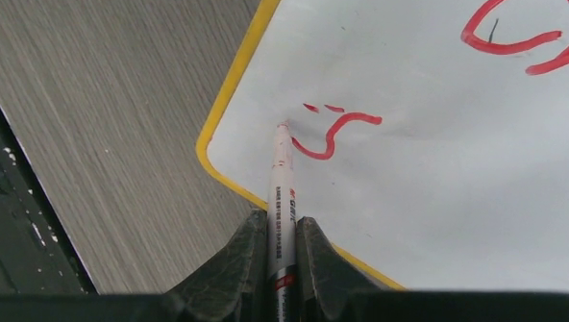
What's the range from the camera to the point at (292,34) (centimeters)? No need to be exact. Use a full sentence. -> In camera coordinates, the point at (292,34) has a depth of 16 cm.
What's the range from the camera to the point at (266,37) (centimeters)? No need to be exact. Use a full sentence. -> In camera coordinates, the point at (266,37) has a depth of 16 cm.
What's the range from the camera to the point at (59,9) (centimeters)? No need to be exact. Use a full sentence. -> In camera coordinates, the point at (59,9) has a depth of 25 cm.
What's the range from the camera to the point at (363,227) (centimeters)? No need to be exact. Use a full sentence. -> In camera coordinates, the point at (363,227) has a depth of 22 cm.
What's the range from the camera to the point at (333,62) (centimeters)? No need to be exact. Use a full sentence. -> In camera coordinates, the point at (333,62) has a depth of 16 cm.
What's the range from the camera to the point at (377,173) (centimeters)? No need to be exact. Use a full sentence. -> In camera coordinates, the point at (377,173) has a depth of 19 cm.
Estimate how far from the lens the point at (293,86) is. In centimeters, please. No need to be exact. Use a full sentence. -> The range from the camera to the point at (293,86) is 17 cm.
